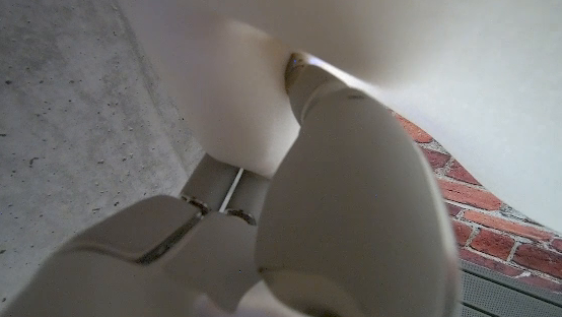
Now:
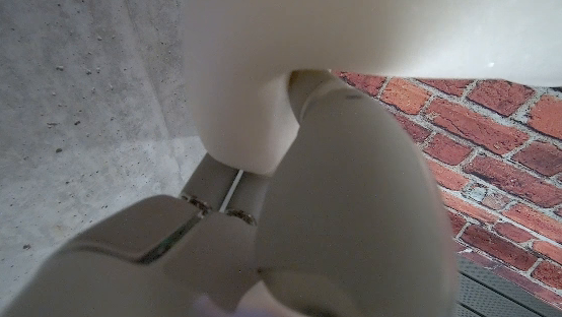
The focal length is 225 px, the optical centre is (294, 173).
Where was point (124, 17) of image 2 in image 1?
[150, 110]
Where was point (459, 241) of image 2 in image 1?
[511, 264]
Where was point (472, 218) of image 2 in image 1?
[521, 237]
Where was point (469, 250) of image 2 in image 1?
[527, 274]
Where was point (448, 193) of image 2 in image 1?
[486, 214]
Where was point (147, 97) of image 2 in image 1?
[174, 169]
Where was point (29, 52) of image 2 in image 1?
[78, 158]
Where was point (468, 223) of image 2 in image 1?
[517, 242]
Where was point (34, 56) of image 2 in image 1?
[82, 160]
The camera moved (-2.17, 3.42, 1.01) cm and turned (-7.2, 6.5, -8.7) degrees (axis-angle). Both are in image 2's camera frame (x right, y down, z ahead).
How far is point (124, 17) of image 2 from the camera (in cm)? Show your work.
Match in image 1: (150, 110)
Lens distortion: small, but non-square pixels can throw off triangulation
Depth by eye: about 42.9 cm
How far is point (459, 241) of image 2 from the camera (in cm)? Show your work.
Match in image 1: (511, 264)
Lens distortion: small, but non-square pixels can throw off triangulation
Depth by eye: about 65.8 cm
